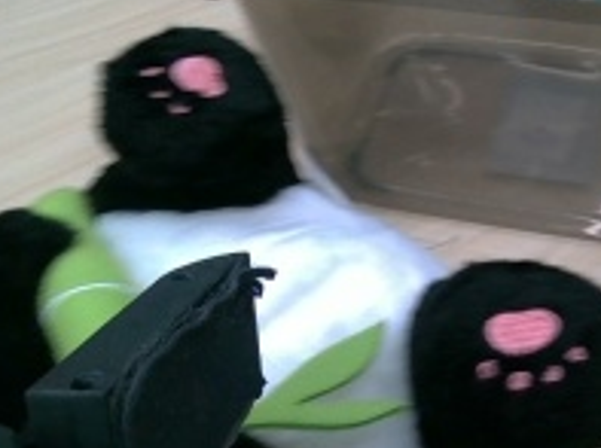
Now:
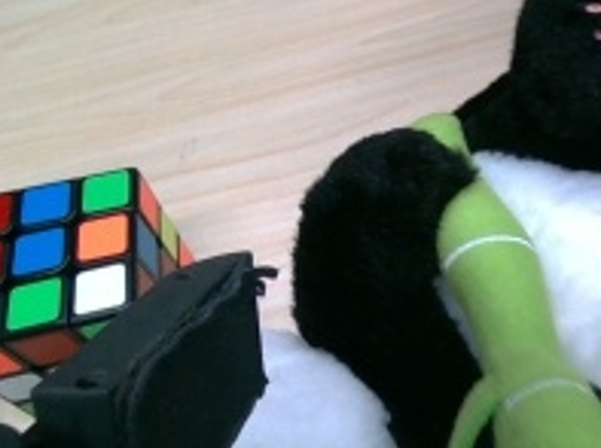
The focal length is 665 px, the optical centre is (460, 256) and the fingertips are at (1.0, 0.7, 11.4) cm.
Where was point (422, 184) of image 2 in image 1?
[19, 258]
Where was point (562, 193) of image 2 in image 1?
[178, 234]
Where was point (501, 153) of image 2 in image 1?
[123, 212]
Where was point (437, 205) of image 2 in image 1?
[33, 271]
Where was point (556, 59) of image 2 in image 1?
[123, 121]
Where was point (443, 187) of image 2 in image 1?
[38, 253]
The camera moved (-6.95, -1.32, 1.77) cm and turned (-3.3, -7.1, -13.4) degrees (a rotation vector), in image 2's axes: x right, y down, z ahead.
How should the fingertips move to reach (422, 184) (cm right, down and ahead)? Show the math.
In image 1: (19, 258)
Lens distortion: small
Corrected for the turn = (19, 258) rotated by (3.3, 7.1, 13.4) degrees = (141, 134)
Disparity in x = 141 - 422 = -281 px
Pixels from centre = 141 - 460 = -319 px
Depth = (focal length * move right - pixels from centre * move ahead) / disparity = (665 * (-6.95) - (-319) * 1.77) / (-281) = (-4621.75 - (-564.63)) / (-281) = -4057.12 / (-281) = 14.4 cm
Right of the camera = (x - centre x) * depth / focal length = (422 - 460) * 14.4 / 665 = -0.8 cm
Down from the camera = (y - centre y) * depth / focal length = (184 - 256) * 14.4 / 665 = -1.6 cm
Offset = (right, down, depth) - fingertips = (-0.8, -1.6, 14.4) - (1.0, 0.7, 11.4) = (-1.8, -2.3, 3.0) cm
If I closed now, would that point be between the fingertips? no
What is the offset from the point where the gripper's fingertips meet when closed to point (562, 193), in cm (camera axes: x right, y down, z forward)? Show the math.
In image 1: (178, 234)
Lens distortion: small
Corrected for the turn = (178, 234) rotated by (3.3, 7.1, 13.4) degrees = (285, 144)
Disparity in x = 285 - 562 = -277 px
Pixels from centre = 285 - 460 = -175 px
Depth = (focal length * move right - pixels from centre * move ahead) / disparity = (665 * (-6.95) - (-175) * 1.77) / (-277) = (-4621.75 - (-309.75)) / (-277) = -4312 / (-277) = 15.6 cm
Right of the camera = (x - centre x) * depth / focal length = (562 - 460) * 15.6 / 665 = 2.4 cm
Down from the camera = (y - centre y) * depth / focal length = (193 - 256) * 15.6 / 665 = -1.5 cm
Offset = (right, down, depth) - fingertips = (2.4, -1.5, 15.6) - (1.0, 0.7, 11.4) = (1.4, -2.2, 4.2) cm
If I closed now, would that point be between the fingertips? no
